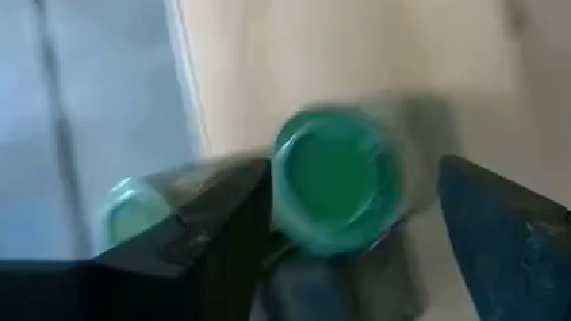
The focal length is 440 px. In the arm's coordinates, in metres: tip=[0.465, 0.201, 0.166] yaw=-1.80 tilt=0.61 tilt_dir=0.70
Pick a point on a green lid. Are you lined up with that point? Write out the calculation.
Green lid: at (337, 182)
Spot straight below the gripper: (388, 164)
Error right in the image ≈ -0.015 m
Error up in the image ≈ -0.007 m
Image right, in the arm's axes = (cos(yaw), sin(yaw)) = (cos(-1.80), sin(-1.80)) = (-0.227, -0.974)
Image up, in the arm's axes = (-sin(yaw), cos(yaw)) = (0.974, -0.227)
Move = error right · image right + error up · image up = -0.015 · (-0.227, -0.974) + (-0.007) · (0.974, -0.227) = (-0.003, 0.016) m
New position = tip + move = (0.465, 0.201) + (-0.003, 0.016) = (0.462, 0.217) m
Distance to move = √((-0.003)² + 0.016²) = 0.016 m
Lined up (within 0.02 m)? 0.016 < 0.02, so yes
